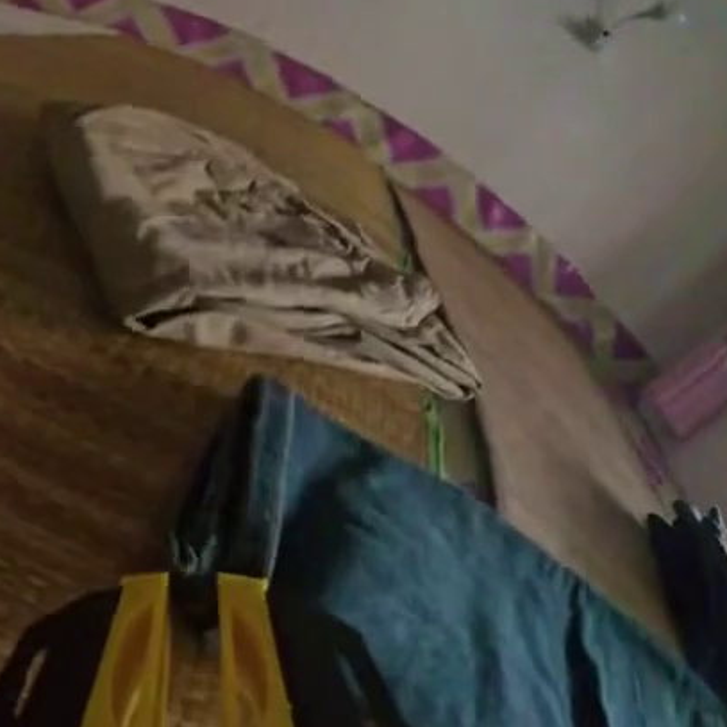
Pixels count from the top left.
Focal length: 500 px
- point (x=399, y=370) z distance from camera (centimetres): 54.1
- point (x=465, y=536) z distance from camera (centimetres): 40.4
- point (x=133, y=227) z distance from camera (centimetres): 34.0
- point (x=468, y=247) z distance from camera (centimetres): 184.1
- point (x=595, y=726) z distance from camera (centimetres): 38.8
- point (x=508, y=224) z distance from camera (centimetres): 217.5
